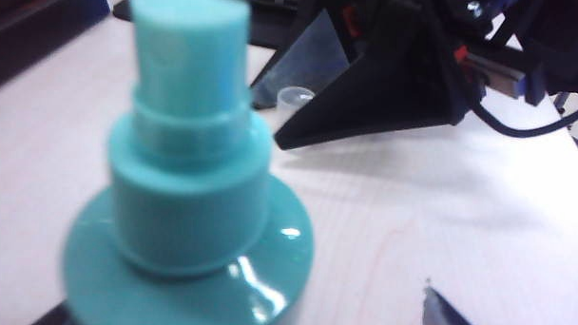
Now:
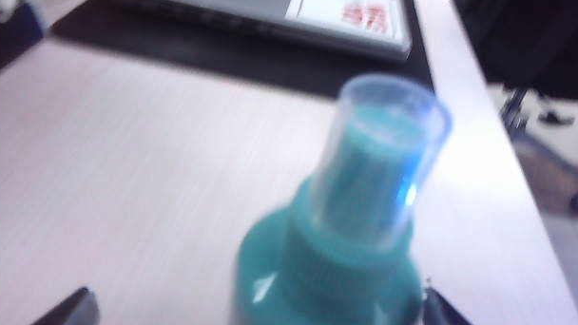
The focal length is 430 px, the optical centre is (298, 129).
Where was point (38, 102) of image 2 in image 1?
[108, 62]
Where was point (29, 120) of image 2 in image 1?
[102, 76]
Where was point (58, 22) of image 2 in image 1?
[121, 2]
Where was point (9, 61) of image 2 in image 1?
[82, 31]
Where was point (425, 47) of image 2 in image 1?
hidden
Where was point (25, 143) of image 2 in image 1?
[99, 93]
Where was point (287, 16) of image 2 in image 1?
out of view
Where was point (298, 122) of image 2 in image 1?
hidden
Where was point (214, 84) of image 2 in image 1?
[262, 50]
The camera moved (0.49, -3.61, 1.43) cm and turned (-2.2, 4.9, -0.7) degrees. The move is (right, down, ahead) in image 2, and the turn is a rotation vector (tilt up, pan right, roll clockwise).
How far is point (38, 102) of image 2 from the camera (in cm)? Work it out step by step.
In image 1: (108, 62)
Lens distortion: small
Corrected for the turn = (108, 62) rotated by (2.2, -4.9, 0.7) degrees = (62, 39)
Parallax in y = 39 − 102 = -63 px
Pixels from centre = 39 − 129 = -90 px
Depth = (focal length × move down − pixels from centre × move ahead) / parallax = (430 × (-3.61) − (-90) × 1.43) / (-63) = (-1552.3 − (-128.7)) / (-63) = -1423.6 / (-63) = 22.6 cm
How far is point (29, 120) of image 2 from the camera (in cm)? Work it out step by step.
In image 1: (102, 76)
Lens distortion: small
Corrected for the turn = (102, 76) rotated by (2.2, -4.9, 0.7) degrees = (55, 54)
Parallax in y = 54 − 120 = -66 px
Pixels from centre = 54 − 129 = -75 px
Depth = (focal length × move down − pixels from centre × move ahead) / parallax = (430 × (-3.61) − (-75) × 1.43) / (-66) = (-1552.3 − (-107.25)) / (-66) = -1445.05 / (-66) = 21.9 cm
